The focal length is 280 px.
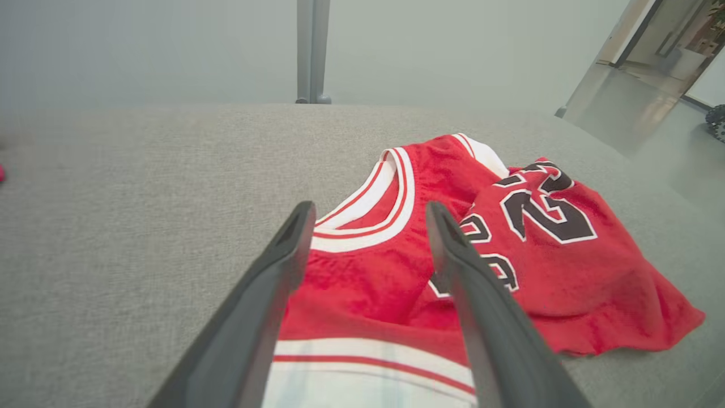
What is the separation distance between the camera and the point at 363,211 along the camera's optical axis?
0.246 m

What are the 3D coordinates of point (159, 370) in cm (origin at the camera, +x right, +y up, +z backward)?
(-11.4, -9.9, -14.9)

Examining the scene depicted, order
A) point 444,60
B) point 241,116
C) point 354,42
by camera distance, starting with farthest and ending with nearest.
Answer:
point 444,60 → point 354,42 → point 241,116

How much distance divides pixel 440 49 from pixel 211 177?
727 millimetres

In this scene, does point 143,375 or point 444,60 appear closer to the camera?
point 143,375

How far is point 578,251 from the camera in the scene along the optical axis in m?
0.202

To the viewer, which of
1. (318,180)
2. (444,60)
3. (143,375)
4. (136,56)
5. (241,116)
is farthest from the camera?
(444,60)

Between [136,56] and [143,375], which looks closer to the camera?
[143,375]

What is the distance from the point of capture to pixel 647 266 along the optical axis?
20.4 centimetres

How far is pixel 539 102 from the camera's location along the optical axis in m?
1.006

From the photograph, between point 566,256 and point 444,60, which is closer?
point 566,256

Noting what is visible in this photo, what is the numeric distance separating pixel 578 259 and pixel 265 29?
68.0cm

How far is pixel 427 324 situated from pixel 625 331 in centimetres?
17.2

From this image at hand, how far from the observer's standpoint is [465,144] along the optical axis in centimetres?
28.6

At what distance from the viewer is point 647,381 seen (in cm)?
20.2

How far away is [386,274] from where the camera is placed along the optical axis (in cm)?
19.3

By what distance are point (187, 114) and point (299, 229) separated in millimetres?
341

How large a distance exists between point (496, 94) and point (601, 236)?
0.852 meters

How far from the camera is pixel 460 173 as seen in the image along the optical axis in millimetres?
260

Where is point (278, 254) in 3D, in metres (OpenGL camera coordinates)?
(-0.024, -0.017, -0.080)

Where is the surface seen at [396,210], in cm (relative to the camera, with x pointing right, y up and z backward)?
(3.0, -1.4, -24.5)

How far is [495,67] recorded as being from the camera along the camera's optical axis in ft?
2.781

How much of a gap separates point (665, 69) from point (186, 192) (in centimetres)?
537.5
